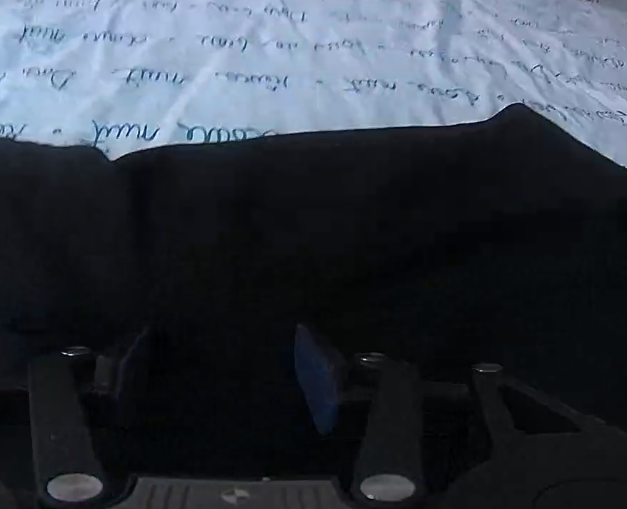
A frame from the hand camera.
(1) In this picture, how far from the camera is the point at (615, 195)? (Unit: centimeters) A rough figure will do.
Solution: 25 centimeters.
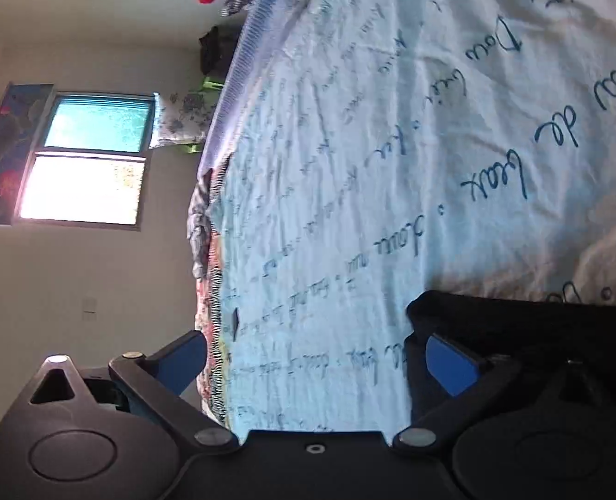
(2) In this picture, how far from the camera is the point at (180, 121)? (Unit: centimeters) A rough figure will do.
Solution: 217 centimeters.
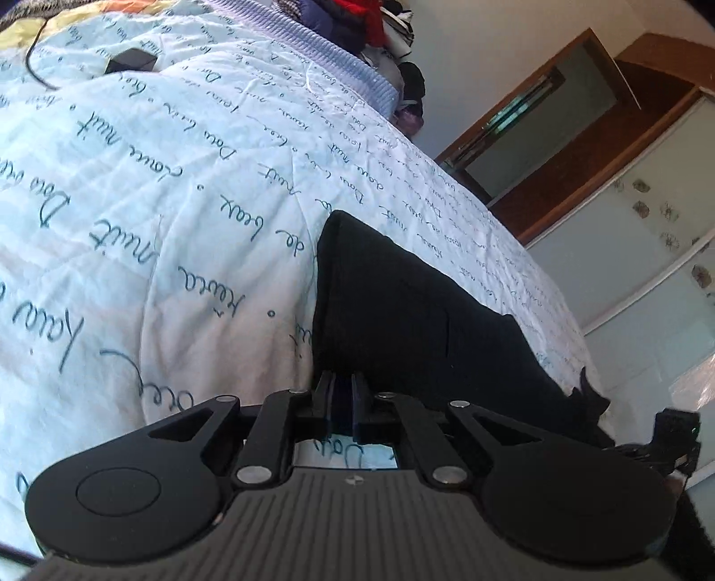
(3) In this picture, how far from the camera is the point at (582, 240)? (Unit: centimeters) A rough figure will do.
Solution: 142 centimeters.
